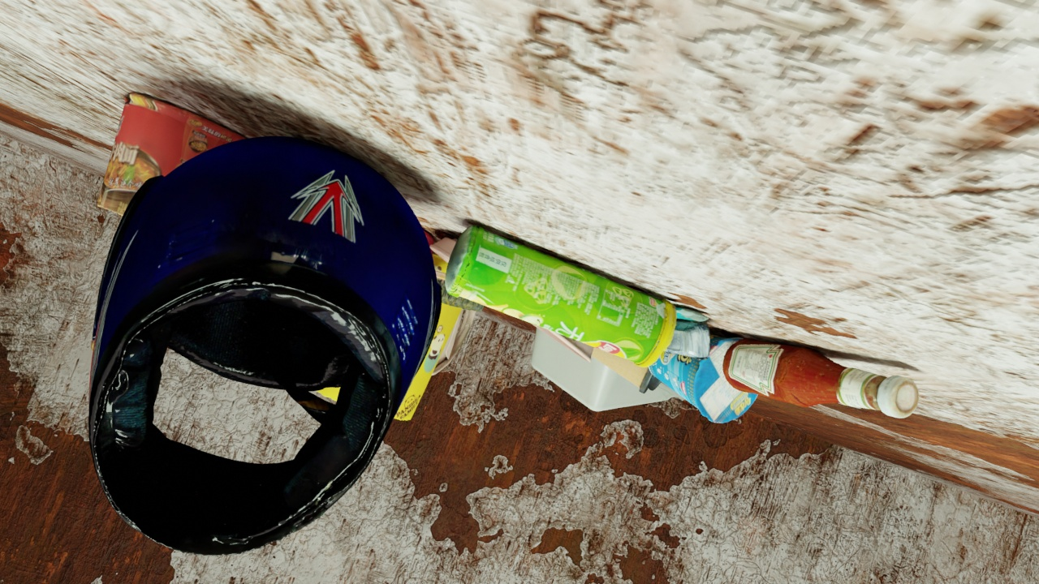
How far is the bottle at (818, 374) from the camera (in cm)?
70.1
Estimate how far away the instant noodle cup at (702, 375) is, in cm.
86.0
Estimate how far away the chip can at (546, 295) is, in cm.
71.9
